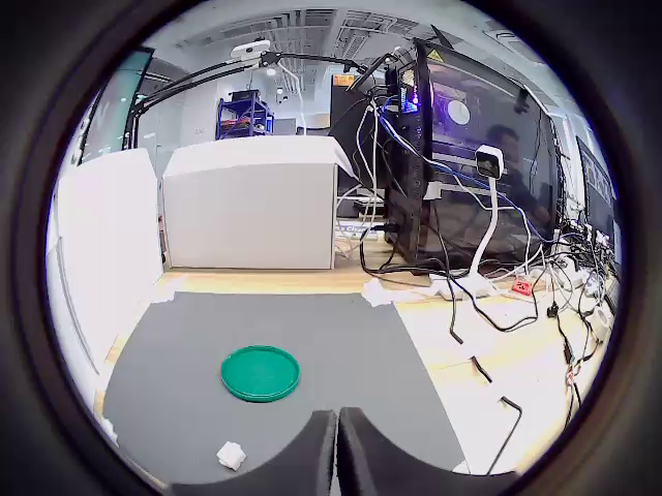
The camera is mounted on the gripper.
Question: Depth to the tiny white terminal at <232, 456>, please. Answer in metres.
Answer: about 0.146 metres

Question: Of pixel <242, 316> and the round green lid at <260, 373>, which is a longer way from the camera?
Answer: pixel <242, 316>

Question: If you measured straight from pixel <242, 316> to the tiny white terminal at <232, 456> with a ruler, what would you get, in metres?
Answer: about 0.246 metres

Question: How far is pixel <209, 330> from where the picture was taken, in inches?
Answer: about 13.3 inches

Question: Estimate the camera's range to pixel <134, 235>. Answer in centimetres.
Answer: about 36.6 centimetres

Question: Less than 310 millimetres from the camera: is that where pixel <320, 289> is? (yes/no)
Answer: no

